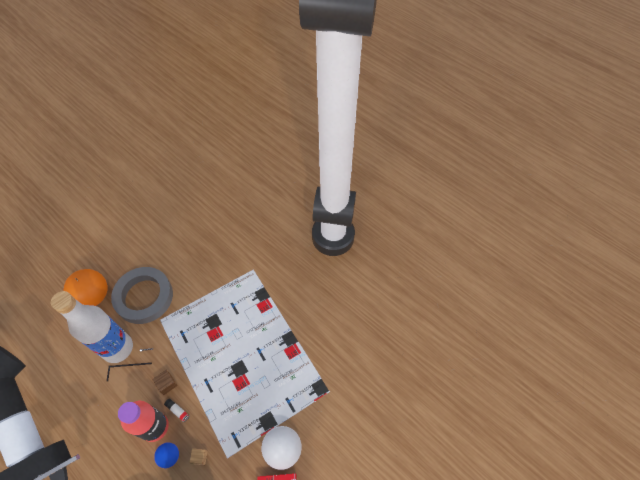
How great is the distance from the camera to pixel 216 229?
105.2 cm

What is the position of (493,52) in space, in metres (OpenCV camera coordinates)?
(0.494, -0.534, 1.352)

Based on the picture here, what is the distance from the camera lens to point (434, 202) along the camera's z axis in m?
1.09

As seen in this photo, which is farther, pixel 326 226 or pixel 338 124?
pixel 326 226

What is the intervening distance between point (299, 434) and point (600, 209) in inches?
32.56

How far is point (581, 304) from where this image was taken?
0.96 meters

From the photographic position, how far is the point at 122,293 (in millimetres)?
952

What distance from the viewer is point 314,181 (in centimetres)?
111.9

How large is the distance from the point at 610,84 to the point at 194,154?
1121 mm

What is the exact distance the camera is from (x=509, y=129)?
1.20 metres

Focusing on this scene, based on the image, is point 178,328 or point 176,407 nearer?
point 176,407

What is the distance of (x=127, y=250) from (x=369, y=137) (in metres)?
0.63

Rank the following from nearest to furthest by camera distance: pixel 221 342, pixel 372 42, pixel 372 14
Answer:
pixel 372 14
pixel 221 342
pixel 372 42

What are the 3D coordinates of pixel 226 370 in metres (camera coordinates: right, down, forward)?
(-0.176, 0.246, 0.894)

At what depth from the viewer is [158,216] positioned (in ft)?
3.51

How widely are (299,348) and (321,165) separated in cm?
36.1

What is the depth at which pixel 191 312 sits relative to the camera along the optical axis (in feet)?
3.12
